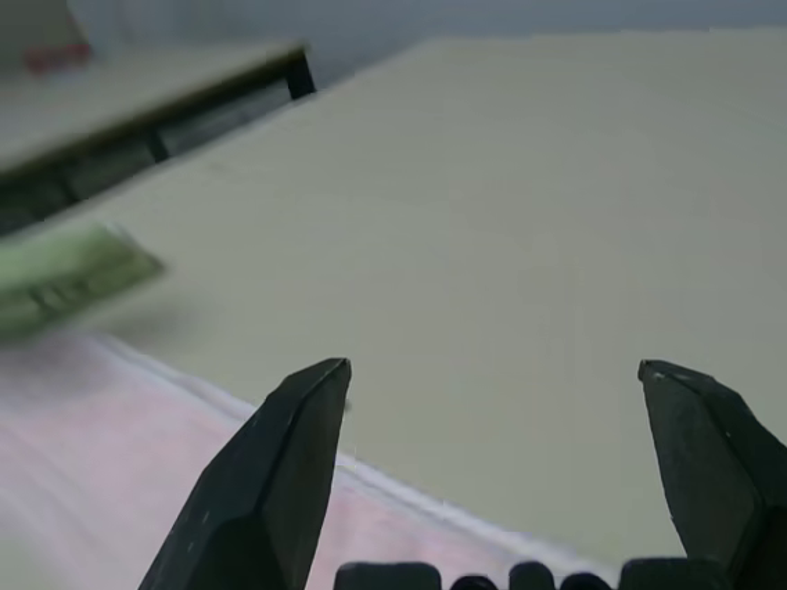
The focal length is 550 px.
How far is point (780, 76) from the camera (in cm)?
62.7
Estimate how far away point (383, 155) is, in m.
0.652
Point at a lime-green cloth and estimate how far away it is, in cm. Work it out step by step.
Position in the image: (60, 270)
Opposite edges: (61, 229), (82, 309)
Size in pixels = sqrt((82 - 61)**2 + (309 - 229)**2) = 83 px
Physical size ~ 7.2 cm
Depth = focal length * physical size / size in pixels = 550 * 7.2 / 83 = 47.7 cm
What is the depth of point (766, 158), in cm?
47.7
